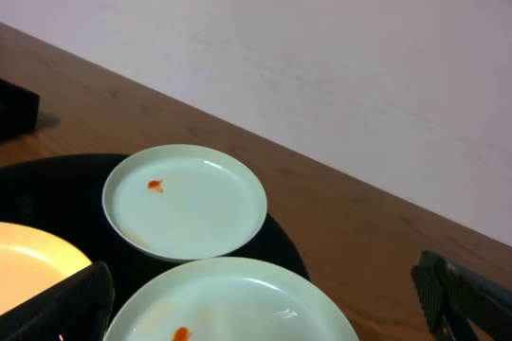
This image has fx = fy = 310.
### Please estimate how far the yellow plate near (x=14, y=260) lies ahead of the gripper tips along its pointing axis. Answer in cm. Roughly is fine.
12 centimetres in the pointing direction.

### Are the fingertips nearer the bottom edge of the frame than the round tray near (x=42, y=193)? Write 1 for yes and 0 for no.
1.

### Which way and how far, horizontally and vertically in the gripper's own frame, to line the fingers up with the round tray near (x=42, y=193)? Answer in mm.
To center the round tray near (x=42, y=193) on the tool axis, the gripper moves 232 millimetres left and 90 millimetres down.

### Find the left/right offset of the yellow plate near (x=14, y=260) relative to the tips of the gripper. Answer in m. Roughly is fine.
Roughly 0.20 metres left for the yellow plate near (x=14, y=260).

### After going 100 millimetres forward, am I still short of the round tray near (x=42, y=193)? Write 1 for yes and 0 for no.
1

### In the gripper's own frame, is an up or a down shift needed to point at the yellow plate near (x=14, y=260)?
For pointing at the yellow plate near (x=14, y=260), the required vertical shift in gripper coordinates is down.

